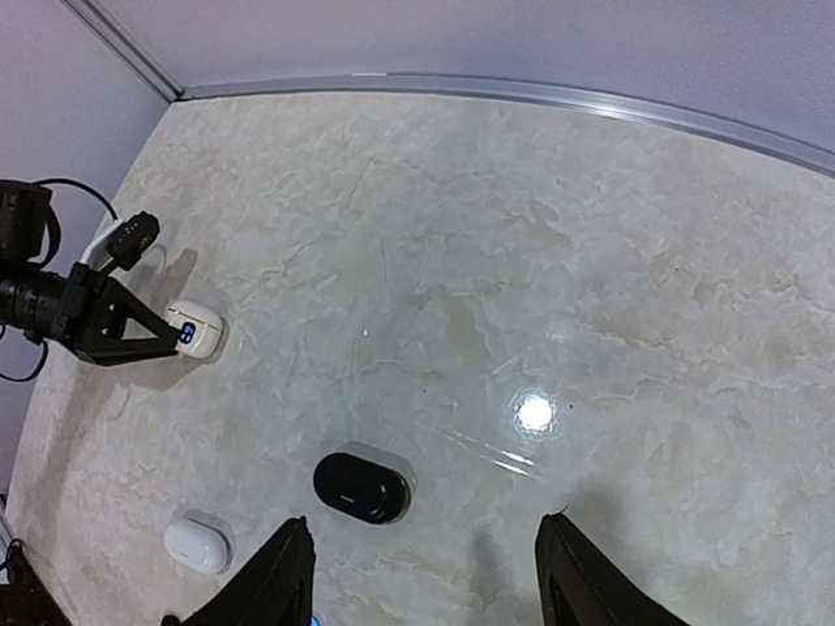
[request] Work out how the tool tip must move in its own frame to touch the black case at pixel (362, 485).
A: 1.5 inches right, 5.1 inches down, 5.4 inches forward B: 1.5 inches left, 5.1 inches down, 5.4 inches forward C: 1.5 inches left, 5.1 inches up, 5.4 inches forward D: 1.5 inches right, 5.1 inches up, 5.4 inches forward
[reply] B: 1.5 inches left, 5.1 inches down, 5.4 inches forward
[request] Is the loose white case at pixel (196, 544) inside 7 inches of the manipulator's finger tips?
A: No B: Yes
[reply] A: No
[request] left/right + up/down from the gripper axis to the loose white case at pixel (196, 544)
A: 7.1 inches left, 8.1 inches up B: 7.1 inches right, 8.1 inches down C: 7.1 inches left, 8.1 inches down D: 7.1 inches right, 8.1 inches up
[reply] C: 7.1 inches left, 8.1 inches down
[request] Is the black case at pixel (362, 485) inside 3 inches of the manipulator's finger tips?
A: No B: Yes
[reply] A: No
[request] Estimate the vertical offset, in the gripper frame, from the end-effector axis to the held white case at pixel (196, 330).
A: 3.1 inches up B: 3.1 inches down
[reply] B: 3.1 inches down
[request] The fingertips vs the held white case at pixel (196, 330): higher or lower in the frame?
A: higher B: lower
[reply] B: lower
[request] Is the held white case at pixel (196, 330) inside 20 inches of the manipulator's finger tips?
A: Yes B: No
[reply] A: Yes
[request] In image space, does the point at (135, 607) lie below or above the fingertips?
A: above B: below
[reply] B: below
